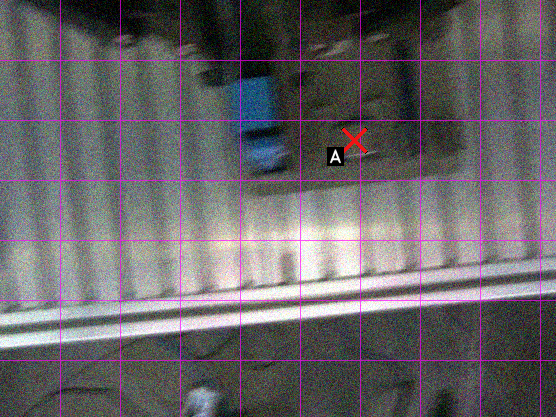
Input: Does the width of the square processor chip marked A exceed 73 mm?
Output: no
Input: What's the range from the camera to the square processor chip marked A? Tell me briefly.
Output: 316 mm, roughly.
